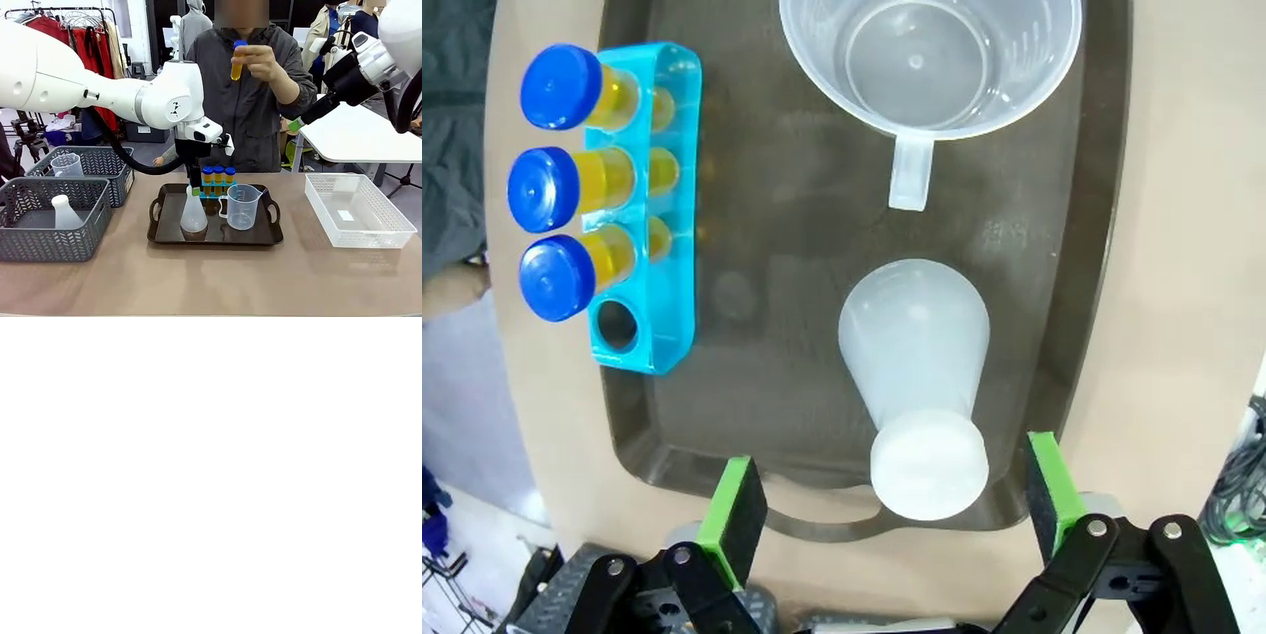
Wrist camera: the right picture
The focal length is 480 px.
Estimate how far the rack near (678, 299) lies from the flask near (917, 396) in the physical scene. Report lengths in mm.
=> 157
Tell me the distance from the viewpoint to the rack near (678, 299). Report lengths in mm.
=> 256
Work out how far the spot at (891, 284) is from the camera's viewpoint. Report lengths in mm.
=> 239
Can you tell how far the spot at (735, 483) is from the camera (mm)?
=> 127
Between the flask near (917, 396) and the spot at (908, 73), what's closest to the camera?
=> flask near (917, 396)
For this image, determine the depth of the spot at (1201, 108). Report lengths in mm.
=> 216
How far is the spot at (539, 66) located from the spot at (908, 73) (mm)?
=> 178
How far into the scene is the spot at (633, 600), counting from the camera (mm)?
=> 89
